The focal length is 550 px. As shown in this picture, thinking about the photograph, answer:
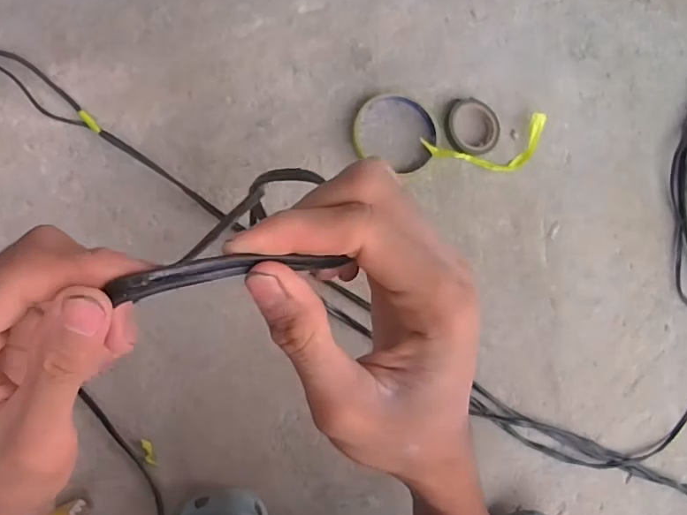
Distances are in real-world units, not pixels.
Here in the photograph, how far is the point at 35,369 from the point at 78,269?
1.38 inches

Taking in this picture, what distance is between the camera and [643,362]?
591mm

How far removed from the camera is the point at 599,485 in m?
0.598

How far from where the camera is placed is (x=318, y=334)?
18.7 centimetres

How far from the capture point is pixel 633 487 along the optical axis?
1.987 feet

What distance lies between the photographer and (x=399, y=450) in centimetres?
20.1

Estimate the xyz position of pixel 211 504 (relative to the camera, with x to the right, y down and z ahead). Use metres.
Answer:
(-0.119, 0.238, 0.477)

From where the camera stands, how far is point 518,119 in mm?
541

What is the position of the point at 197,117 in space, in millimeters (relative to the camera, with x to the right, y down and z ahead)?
(-132, -135, 497)

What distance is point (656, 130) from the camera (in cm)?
56.3

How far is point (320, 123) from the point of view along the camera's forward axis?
514 millimetres

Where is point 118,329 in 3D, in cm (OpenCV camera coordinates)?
(-7.6, 2.4, 17.2)

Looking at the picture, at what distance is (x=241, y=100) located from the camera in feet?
1.651
